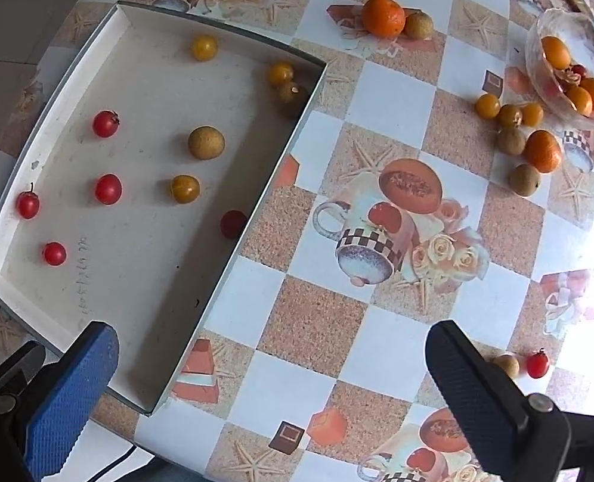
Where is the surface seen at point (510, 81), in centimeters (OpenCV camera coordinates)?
(20.6, -14.6, 28.2)

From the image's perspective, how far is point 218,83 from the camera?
280mm

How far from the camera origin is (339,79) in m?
0.28

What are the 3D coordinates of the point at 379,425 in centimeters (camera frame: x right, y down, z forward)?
(6.7, 14.7, 26.2)

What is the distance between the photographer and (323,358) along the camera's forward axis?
26.7cm

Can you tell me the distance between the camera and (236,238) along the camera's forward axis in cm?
26.2

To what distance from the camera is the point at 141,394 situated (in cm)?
24.6

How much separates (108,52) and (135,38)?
0.097 ft

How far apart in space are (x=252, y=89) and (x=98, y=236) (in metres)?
0.17

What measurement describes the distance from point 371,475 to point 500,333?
15.7 cm

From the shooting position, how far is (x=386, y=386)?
265 mm

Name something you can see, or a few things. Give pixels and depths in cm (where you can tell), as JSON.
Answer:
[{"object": "glass bowl", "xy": [572, 77]}, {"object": "shallow white tray", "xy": [53, 136], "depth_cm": 27.3}, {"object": "red tomato", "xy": [538, 364], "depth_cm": 25.0}]

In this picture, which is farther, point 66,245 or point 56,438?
point 66,245

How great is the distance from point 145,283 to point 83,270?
0.193 feet

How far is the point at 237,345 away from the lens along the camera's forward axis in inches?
10.57

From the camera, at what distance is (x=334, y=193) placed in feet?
0.91

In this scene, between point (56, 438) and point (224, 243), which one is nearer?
point (56, 438)

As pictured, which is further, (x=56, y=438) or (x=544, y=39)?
(x=544, y=39)
